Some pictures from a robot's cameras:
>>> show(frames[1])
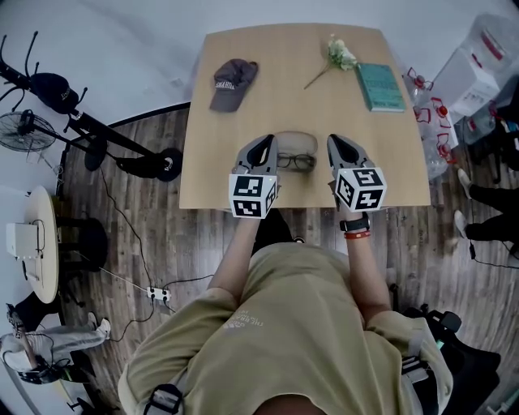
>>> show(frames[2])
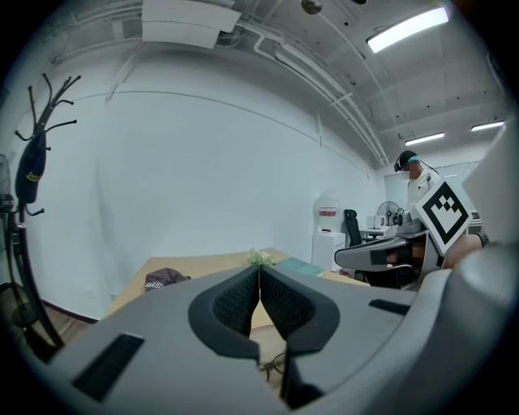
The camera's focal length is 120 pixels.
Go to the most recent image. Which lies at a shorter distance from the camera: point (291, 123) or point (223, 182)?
point (223, 182)

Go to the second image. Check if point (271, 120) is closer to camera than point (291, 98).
yep

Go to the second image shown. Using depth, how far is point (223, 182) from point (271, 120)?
1.07 m

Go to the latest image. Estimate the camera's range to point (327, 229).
1.48 m

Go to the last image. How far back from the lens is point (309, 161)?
1.68 m

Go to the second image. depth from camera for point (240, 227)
1.12 m

